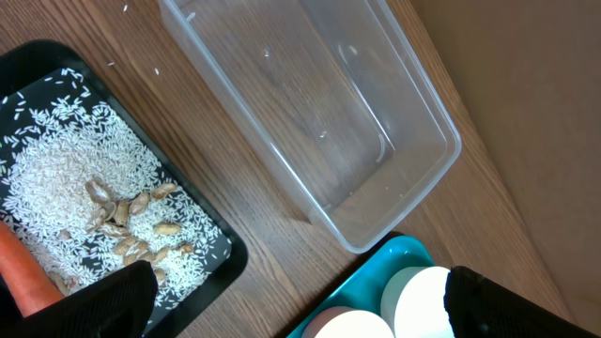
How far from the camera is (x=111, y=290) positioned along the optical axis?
7.4 centimetres

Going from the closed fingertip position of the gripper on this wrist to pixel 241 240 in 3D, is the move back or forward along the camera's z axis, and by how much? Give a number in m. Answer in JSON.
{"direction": "forward", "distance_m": 0.243}

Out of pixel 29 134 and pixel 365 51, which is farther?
pixel 365 51

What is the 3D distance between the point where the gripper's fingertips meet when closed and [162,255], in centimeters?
26.1

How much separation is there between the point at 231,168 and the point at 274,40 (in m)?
0.163

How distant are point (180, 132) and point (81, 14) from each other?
0.472ft

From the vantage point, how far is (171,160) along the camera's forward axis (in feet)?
1.049

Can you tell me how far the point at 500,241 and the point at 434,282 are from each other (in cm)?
20.8

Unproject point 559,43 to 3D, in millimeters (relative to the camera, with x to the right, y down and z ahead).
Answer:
(287, -141, 336)

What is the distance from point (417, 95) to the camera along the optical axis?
342mm

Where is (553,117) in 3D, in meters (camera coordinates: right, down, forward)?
(0.323, -0.067, 0.387)

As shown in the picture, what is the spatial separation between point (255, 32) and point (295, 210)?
0.714 ft

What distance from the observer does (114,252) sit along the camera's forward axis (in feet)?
0.958

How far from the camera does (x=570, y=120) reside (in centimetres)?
37.4

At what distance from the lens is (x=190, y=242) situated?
32.0 centimetres

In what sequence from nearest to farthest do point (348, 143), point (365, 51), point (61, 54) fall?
point (61, 54) → point (365, 51) → point (348, 143)

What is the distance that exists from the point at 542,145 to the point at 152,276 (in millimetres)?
506

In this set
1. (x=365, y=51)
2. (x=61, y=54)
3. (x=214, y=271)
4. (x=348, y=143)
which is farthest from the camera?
(x=348, y=143)

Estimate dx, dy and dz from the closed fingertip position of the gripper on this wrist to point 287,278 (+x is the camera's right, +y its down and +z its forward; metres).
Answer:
(-0.016, 0.096, 0.270)

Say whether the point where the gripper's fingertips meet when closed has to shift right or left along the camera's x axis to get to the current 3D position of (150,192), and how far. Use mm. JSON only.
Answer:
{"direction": "left", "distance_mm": 151}

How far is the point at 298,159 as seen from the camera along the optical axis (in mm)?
375

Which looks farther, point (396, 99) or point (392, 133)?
point (392, 133)

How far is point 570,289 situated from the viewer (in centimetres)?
53.2

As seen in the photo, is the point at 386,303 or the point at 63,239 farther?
the point at 386,303

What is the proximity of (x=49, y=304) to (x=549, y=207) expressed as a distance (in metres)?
0.638

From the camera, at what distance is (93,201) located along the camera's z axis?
0.944 ft

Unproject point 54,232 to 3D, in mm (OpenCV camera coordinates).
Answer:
(-226, 57, 276)
